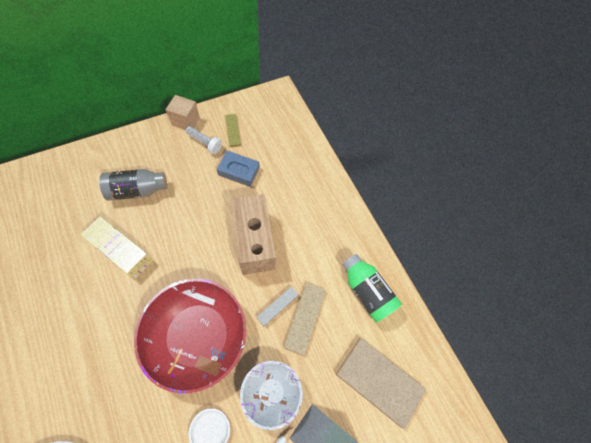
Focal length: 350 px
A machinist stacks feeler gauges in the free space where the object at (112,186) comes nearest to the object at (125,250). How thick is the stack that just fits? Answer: Approx. 1.4 in
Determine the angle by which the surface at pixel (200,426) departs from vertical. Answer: Approx. 88°
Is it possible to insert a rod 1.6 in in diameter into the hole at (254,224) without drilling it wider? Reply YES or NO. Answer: NO
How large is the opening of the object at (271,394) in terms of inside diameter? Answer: Approx. 3.0 in
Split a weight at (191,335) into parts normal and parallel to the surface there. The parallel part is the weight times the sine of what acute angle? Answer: Approx. 0°
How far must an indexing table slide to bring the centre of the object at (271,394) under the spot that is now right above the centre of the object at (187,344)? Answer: Approx. 5.5 in
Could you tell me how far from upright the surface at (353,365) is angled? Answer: Approx. 90°
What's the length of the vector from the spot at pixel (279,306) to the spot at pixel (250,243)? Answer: Approx. 4.4 in
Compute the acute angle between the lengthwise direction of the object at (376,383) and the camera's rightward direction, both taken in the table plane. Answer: Approx. 37°
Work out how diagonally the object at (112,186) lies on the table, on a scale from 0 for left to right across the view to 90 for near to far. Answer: Approx. 9°
